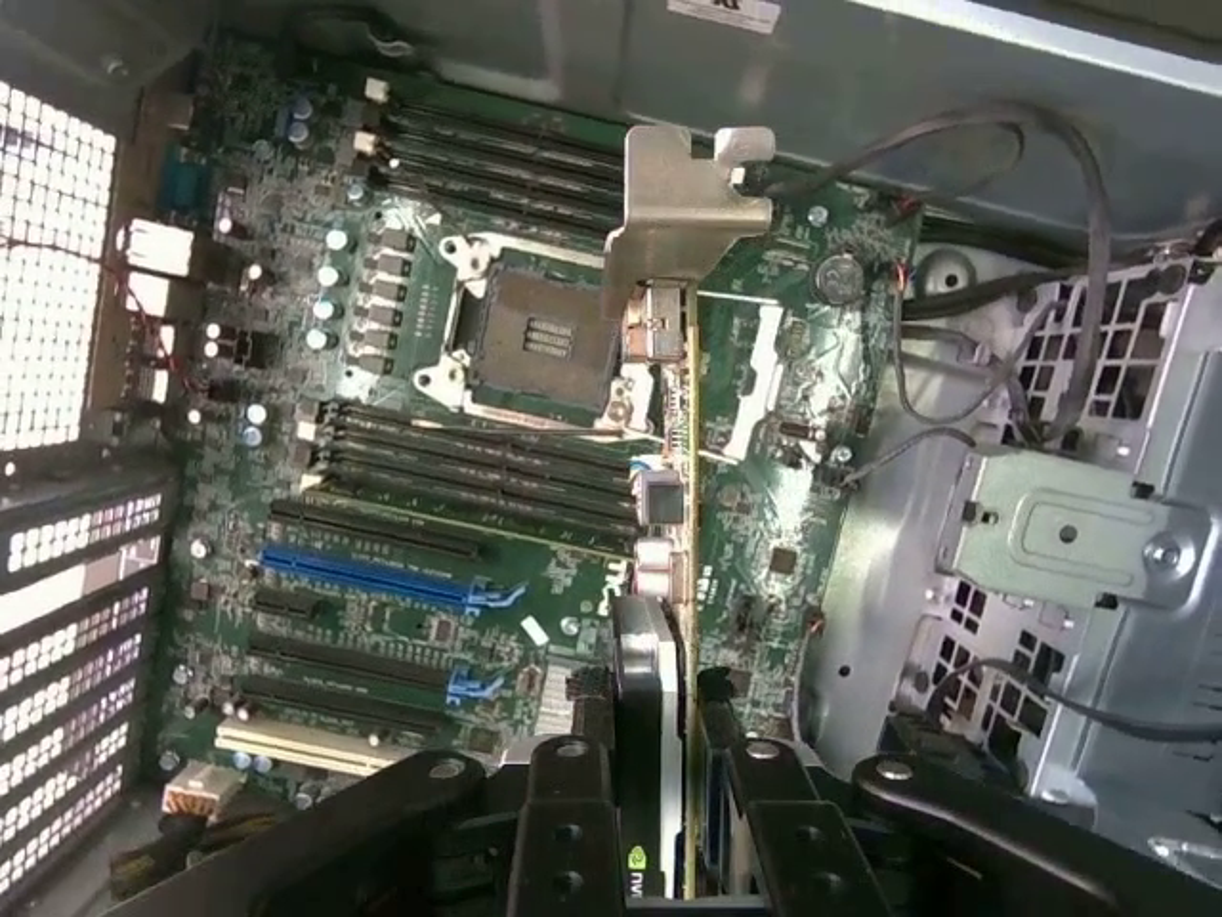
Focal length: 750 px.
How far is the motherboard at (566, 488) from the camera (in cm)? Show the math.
True size ≈ 28.9 cm
Edges: (182, 397), (834, 552)
Apparent size = √((834 − 182)² + (552 − 397)²) = 670 px
Distance = focal length × true size ÷ apparent size = 750 × 28.9 ÷ 670 = 32.4 cm
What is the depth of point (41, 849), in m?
0.276
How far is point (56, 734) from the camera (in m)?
0.272
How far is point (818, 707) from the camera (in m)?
0.356
